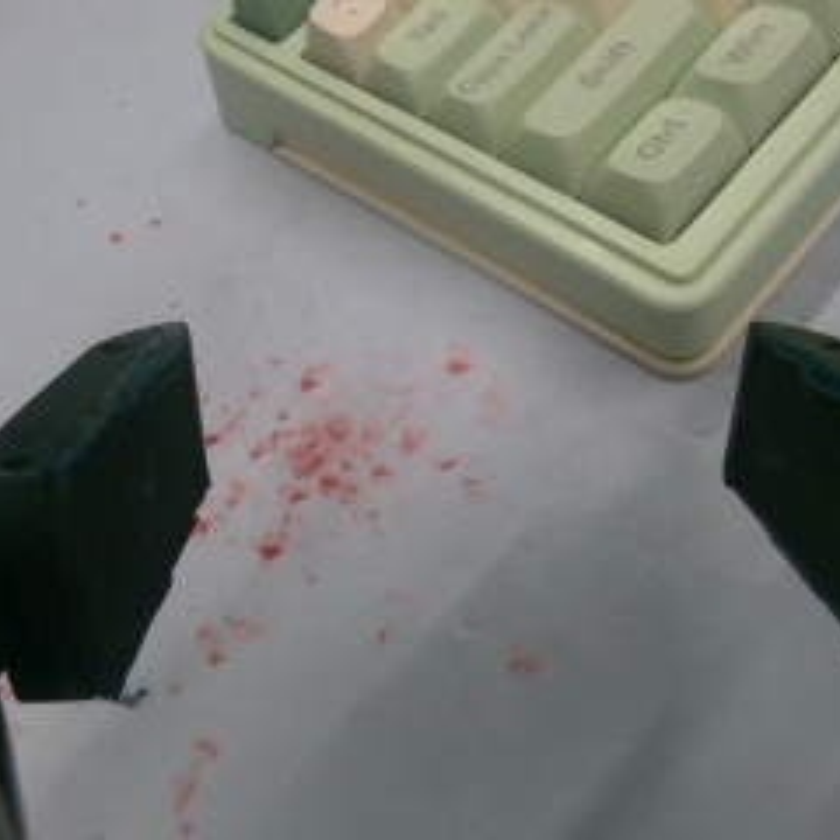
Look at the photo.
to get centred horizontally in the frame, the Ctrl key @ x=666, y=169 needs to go left.
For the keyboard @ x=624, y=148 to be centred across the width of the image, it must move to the left.
